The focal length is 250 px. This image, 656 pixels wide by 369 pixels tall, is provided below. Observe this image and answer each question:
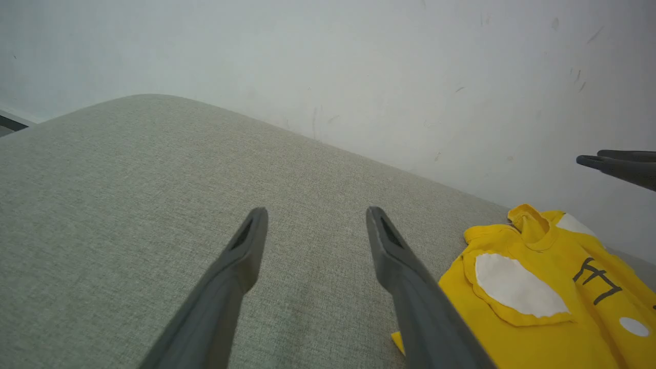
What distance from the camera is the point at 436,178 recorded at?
1.794ft

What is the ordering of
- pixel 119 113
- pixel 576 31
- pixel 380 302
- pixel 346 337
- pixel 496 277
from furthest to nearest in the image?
pixel 576 31, pixel 119 113, pixel 496 277, pixel 380 302, pixel 346 337

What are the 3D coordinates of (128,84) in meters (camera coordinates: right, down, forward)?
(-0.475, -0.224, 0.595)

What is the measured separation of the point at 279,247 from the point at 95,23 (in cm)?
69.4

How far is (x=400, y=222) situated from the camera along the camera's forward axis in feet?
0.868

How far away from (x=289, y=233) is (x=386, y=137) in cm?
37.0

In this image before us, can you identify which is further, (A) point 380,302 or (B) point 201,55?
(B) point 201,55

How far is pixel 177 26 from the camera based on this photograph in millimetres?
498

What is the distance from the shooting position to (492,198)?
541 mm

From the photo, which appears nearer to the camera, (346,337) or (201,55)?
(346,337)

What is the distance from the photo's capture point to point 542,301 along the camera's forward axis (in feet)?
0.661

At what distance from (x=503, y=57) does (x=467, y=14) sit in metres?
0.092

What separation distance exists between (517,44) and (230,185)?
47.5 cm

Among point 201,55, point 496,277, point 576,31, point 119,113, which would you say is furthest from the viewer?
point 201,55

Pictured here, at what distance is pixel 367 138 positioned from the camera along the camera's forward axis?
535 millimetres

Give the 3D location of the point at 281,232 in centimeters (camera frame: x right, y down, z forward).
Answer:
(-3.8, 4.5, 21.2)

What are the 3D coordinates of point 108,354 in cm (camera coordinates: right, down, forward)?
(-11.4, 9.2, 12.6)

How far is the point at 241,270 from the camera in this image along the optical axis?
79mm

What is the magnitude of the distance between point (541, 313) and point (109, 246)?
320 mm

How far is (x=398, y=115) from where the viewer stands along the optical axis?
19.51 inches

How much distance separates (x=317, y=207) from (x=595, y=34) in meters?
0.497

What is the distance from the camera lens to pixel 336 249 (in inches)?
8.36

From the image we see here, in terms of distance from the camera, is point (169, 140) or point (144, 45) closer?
point (169, 140)
